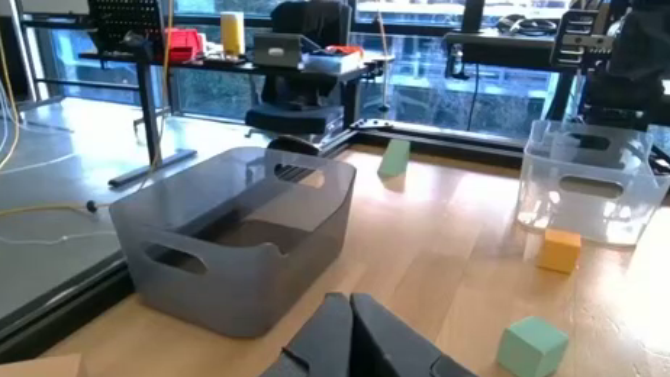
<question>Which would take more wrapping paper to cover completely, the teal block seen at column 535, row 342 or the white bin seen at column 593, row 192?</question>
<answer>the white bin</answer>
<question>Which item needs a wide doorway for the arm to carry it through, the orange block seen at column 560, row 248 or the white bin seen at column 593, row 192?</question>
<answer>the white bin</answer>
